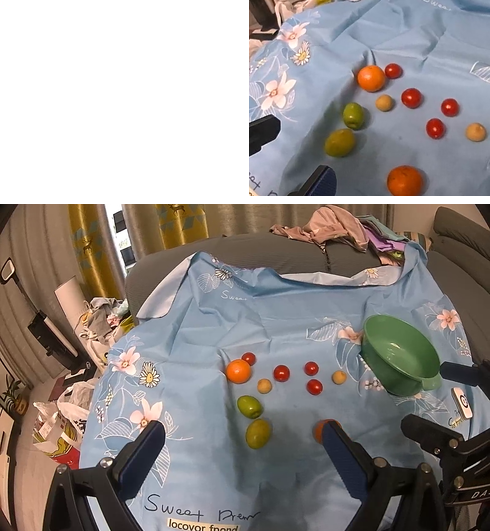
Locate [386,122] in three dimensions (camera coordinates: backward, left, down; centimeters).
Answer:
(-34.9, -2.5, 3.7)

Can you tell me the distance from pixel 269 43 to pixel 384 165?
43.6 cm

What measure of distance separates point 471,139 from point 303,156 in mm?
231

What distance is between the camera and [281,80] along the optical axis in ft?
1.520

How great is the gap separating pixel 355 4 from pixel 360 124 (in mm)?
412

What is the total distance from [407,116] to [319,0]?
622mm

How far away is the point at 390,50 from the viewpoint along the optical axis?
42.1 centimetres

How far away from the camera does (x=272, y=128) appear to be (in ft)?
0.481

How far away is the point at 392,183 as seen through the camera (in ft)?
0.821

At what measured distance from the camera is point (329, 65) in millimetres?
437

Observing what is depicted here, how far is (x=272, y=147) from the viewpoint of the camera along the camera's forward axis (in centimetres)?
35.1

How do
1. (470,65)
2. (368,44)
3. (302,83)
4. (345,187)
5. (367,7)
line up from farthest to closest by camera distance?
(367,7), (368,44), (302,83), (470,65), (345,187)

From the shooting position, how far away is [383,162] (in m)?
0.303

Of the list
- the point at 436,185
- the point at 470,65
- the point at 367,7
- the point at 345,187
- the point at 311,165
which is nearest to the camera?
the point at 436,185

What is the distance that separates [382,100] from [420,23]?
0.230 meters

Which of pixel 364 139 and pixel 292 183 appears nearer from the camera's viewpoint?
pixel 292 183

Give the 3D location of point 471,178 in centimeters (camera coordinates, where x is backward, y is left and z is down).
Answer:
(-25.6, -12.3, 10.2)

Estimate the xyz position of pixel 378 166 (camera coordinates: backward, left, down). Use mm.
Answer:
(-300, -10, 91)

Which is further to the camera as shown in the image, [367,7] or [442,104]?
[367,7]

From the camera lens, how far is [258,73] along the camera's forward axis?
0.496 meters

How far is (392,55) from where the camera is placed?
0.418 m

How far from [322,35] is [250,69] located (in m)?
0.198

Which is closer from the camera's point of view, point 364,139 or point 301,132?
point 364,139
